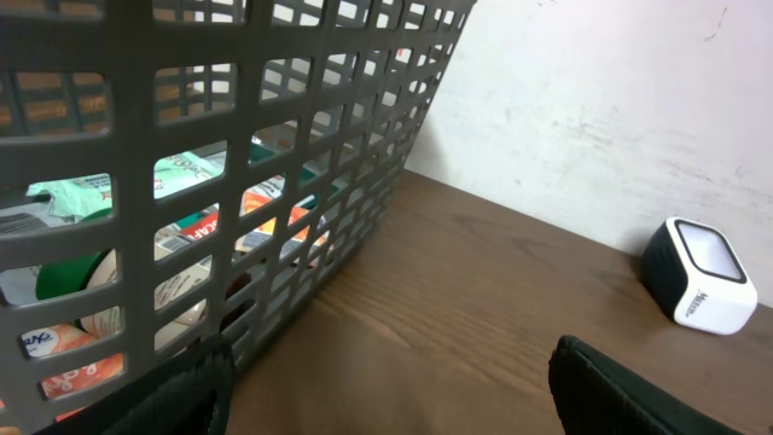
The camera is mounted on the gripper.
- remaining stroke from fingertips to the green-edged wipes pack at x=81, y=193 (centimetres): 19.5
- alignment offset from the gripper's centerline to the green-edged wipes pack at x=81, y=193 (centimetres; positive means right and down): [-22.8, 3.9]
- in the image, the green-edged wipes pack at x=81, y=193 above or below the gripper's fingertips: above
